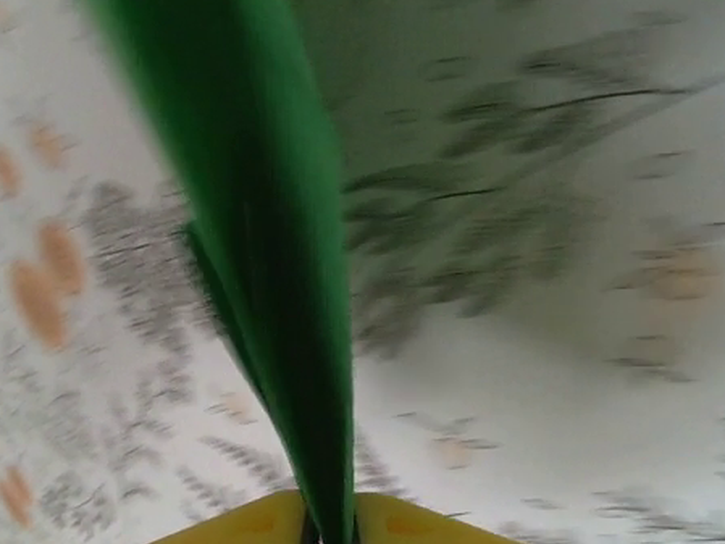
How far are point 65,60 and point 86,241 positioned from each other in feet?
0.193

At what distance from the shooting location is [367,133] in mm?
124

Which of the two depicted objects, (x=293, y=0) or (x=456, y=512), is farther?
(x=456, y=512)

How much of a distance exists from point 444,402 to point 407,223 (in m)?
0.040

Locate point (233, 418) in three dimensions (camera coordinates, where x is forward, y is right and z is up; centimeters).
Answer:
(19.0, -4.0, -4.5)

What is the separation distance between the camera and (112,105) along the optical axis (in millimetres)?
169

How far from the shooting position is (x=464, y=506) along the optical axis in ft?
0.474

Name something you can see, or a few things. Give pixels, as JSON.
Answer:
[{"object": "paper plane", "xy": [267, 225]}]

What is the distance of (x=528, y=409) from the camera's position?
0.125m

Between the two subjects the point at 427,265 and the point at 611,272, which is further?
the point at 427,265

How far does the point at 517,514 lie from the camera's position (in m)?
0.136

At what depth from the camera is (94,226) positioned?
19.8 cm

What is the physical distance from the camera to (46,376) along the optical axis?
27.1cm

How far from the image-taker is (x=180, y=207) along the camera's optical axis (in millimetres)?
168

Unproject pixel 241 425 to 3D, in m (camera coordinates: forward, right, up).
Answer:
(0.189, -0.037, -0.047)

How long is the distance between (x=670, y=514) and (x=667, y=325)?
3.7 cm

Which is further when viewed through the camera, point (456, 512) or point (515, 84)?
point (456, 512)

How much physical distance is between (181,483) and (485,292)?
159mm
